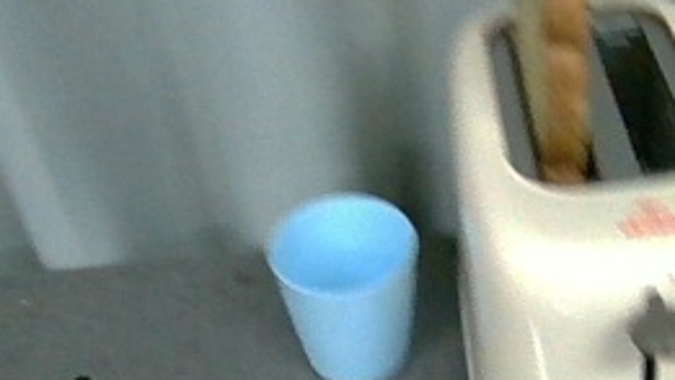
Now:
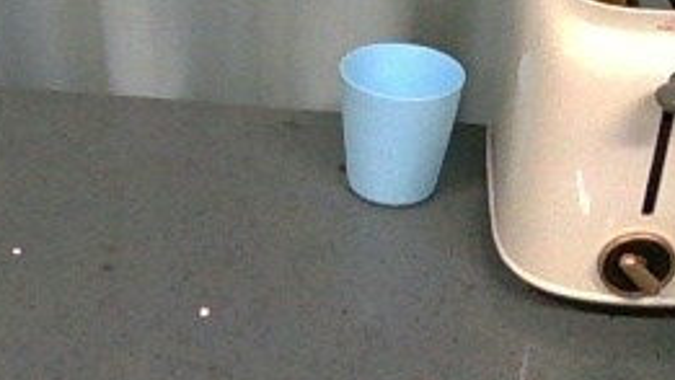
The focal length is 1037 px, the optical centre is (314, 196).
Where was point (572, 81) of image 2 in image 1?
[533, 307]
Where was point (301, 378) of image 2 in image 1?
out of view
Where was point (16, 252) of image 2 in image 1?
out of view
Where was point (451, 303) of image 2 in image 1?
out of view
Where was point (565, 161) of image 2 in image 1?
out of view
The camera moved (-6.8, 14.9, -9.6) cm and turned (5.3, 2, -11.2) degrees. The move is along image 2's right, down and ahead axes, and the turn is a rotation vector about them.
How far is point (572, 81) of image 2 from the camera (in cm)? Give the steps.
Same point in image 1: (533, 307)
Lens distortion: small
With the camera's turn undone = (533, 307) rotated by (-5.3, -2, 11.2) degrees = (464, 441)
Disparity in y = 441 - 81 = 360 px
Pixels from centre = 441 - 196 = 245 px
Depth = (focal length · move down - pixels from centre · move ahead) / disparity = (1037 · 14.9 - 245 · (-9.6)) / 360 = (15451.3 - (-2352)) / 360 = 17803.3 / 360 = 49.5 cm
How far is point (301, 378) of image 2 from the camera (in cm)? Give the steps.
Same point in image 1: out of view, so can't triangulate
Depth by eye ≈ 51.4 cm
